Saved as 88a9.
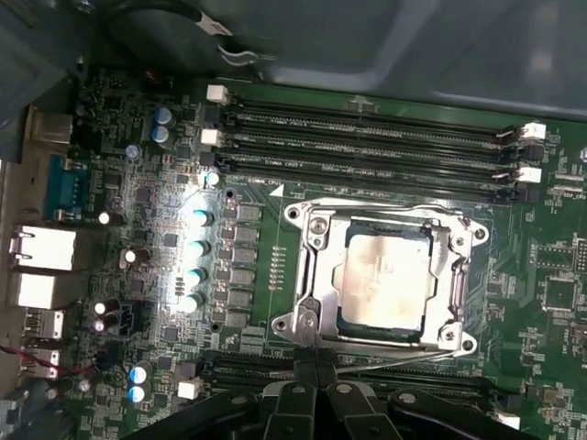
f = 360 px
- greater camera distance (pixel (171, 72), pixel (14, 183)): Pixel (171, 72)
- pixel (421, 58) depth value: 14.5 cm
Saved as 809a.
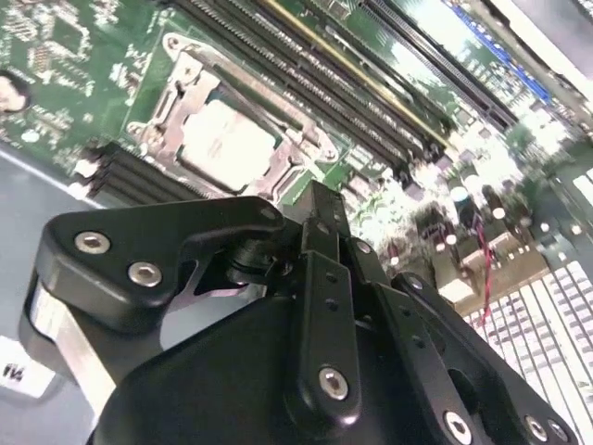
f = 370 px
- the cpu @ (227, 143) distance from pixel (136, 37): 6.5 cm
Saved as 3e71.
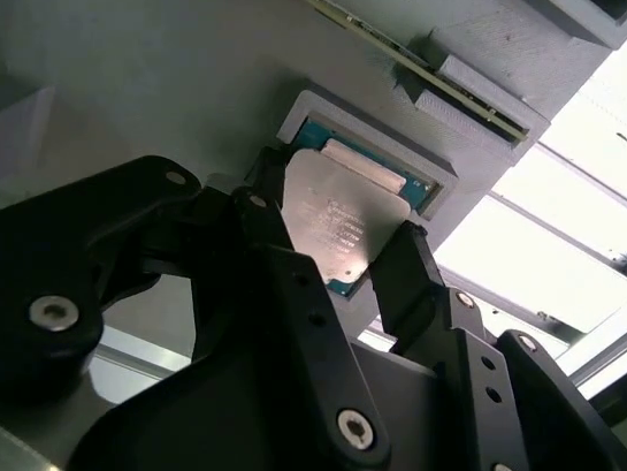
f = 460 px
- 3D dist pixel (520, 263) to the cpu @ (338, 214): 8.7 cm
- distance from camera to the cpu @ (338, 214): 14.7 cm
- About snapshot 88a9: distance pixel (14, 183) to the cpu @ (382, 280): 16.7 cm
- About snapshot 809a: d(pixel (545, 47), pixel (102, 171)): 21.8 cm
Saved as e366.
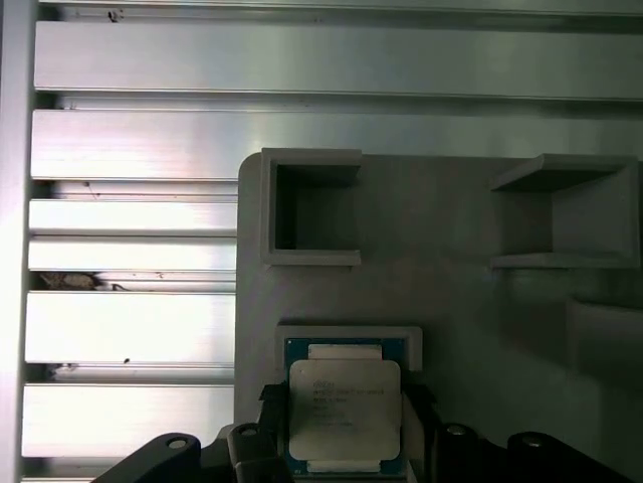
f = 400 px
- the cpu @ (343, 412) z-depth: 15.1 cm
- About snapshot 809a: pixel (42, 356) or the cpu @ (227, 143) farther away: The cpu @ (227, 143)
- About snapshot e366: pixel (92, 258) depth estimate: 17.4 cm
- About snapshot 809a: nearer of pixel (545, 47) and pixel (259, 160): Pixel (545, 47)
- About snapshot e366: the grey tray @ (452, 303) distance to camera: 16.8 cm
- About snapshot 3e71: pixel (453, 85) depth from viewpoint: 12.0 cm
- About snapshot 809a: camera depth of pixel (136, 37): 17.4 cm
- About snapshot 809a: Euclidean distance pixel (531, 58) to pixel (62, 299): 12.2 cm
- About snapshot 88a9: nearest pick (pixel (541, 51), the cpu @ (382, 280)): Pixel (541, 51)
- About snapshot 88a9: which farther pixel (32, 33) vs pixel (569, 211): Pixel (569, 211)
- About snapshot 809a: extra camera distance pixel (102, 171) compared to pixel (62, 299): 14.8 cm
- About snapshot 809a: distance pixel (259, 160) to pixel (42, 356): 14.1 cm
